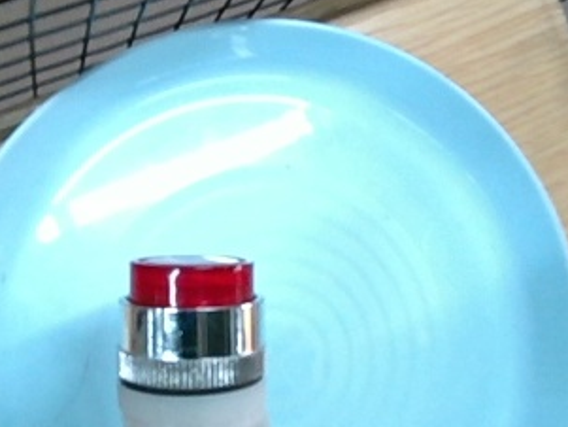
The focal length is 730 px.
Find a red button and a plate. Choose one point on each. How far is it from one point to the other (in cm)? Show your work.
Red button: at (183, 280), depth ≈ 12.4 cm
Plate: at (300, 148), depth ≈ 20.5 cm
Offset across the image ≈ 4.4 cm
Depth offset = 20.5 - 12.4 = 8.1 cm
Straight-line distance = sqrt(offset across the image^2 + depth offset^2) = sqrt(4.4^2 + 8.1^2) = 9.2 cm
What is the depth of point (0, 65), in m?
0.184
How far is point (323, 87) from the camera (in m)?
0.203
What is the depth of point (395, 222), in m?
0.214
